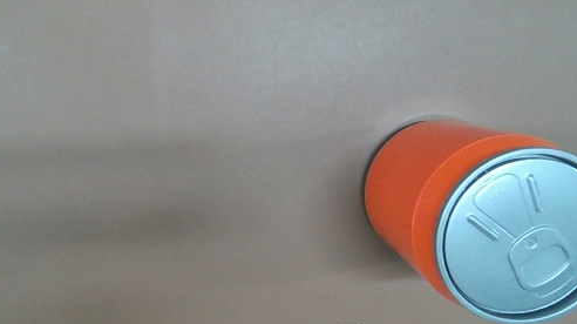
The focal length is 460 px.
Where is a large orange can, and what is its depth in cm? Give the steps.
Location: (495, 214)
Opposite edges: (470, 309), (505, 133)
Span in pixels = √((505 - 470)² + (309 - 133)²) = 179 px
True span ≈ 16.5 cm
Depth = focal length × true span / span in pixels = 460 × 16.5 / 179 = 42.4 cm
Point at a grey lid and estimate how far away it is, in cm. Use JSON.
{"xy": [521, 233], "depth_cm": 39.9}
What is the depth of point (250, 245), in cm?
61.5
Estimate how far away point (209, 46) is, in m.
0.566
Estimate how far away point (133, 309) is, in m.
0.632
